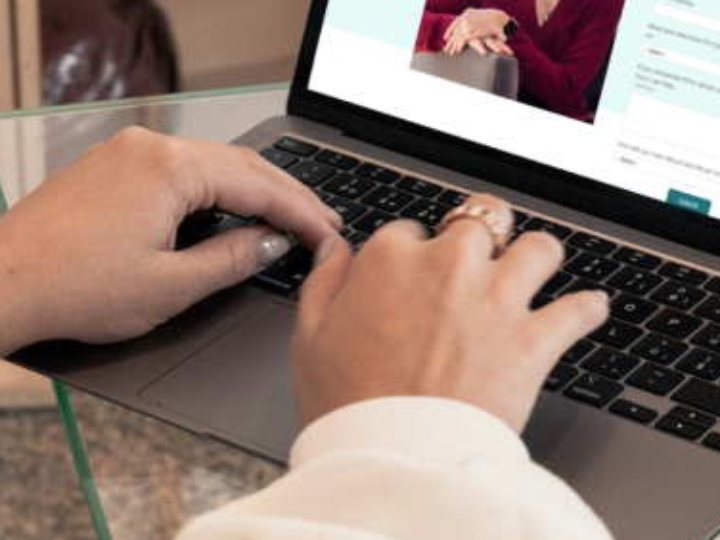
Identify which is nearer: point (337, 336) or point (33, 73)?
point (337, 336)

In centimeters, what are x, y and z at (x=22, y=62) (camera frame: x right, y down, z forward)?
(-31, -19, 164)

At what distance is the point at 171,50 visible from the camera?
6.40 ft

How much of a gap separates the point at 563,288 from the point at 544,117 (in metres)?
0.11

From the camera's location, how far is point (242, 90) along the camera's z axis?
1.12 meters

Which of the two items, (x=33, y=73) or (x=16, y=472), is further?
(x=33, y=73)

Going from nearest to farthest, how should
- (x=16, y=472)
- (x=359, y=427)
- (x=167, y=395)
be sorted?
(x=359, y=427) → (x=167, y=395) → (x=16, y=472)

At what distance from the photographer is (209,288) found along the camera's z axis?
827mm

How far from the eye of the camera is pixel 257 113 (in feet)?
3.45

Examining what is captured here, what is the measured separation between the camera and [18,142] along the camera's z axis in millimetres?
1084

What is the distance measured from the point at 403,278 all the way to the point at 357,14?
345 mm

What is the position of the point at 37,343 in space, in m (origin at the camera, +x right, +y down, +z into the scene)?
(-0.15, 0.03, 0.82)

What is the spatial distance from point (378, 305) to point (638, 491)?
0.46 feet

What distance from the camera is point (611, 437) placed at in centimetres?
75

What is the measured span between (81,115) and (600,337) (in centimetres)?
43

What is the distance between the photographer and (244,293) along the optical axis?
2.80 ft

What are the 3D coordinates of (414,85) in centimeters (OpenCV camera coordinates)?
(3, -10, 98)

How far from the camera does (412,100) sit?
98cm

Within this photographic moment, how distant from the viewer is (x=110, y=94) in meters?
1.89

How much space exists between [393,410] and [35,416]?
1.10 ft

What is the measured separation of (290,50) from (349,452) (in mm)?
1694

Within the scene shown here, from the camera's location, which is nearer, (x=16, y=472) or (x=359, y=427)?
(x=359, y=427)

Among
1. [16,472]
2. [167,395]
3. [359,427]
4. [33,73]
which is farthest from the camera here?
[33,73]
